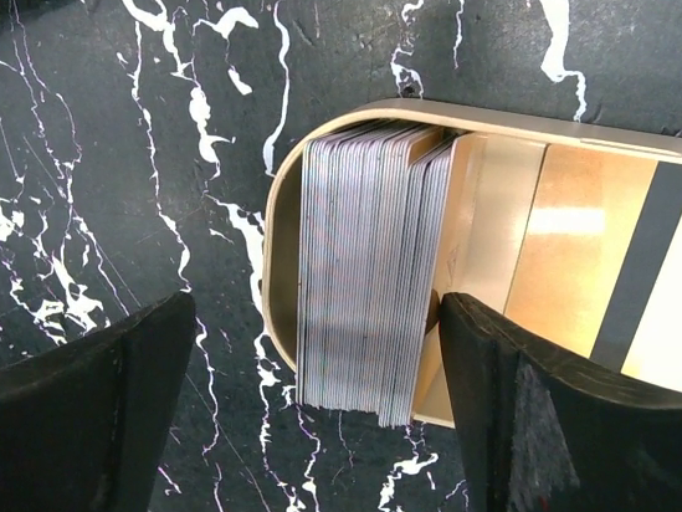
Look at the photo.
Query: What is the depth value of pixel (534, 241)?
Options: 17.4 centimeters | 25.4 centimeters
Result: 17.4 centimeters
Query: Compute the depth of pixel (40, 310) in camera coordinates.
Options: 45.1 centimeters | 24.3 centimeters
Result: 24.3 centimeters
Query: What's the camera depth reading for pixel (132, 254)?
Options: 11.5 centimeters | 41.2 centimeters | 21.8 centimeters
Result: 21.8 centimeters
